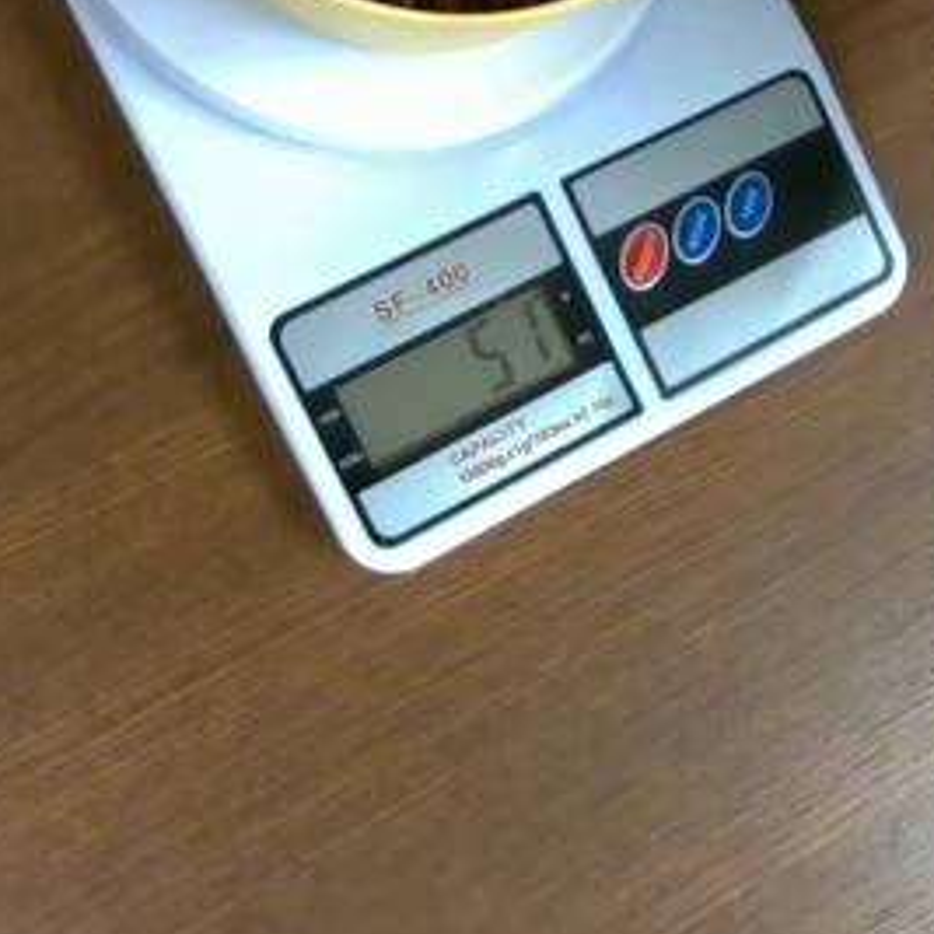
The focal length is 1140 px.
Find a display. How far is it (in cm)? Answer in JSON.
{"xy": [494, 355], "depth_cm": 25.4}
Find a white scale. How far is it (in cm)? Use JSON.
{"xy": [540, 229], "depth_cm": 25.7}
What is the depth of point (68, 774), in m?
0.24
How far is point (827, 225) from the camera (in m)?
0.27
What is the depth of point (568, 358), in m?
0.26
